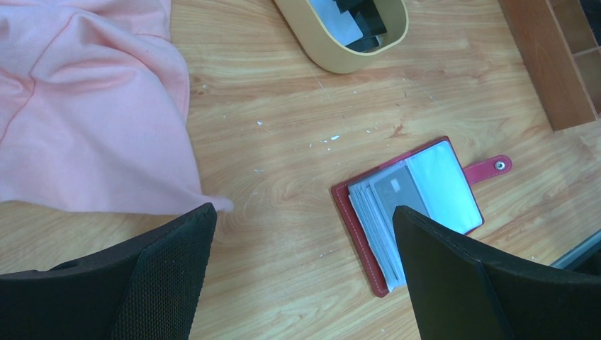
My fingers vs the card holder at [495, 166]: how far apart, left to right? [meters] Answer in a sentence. The TCP must translate sideways to align with the card holder at [495, 166], by 0.205 meters to the right.
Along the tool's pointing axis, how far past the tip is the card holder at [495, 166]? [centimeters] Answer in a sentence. The along-axis distance from the fingertips to the card holder at [495, 166] works out to 14.0 centimeters.
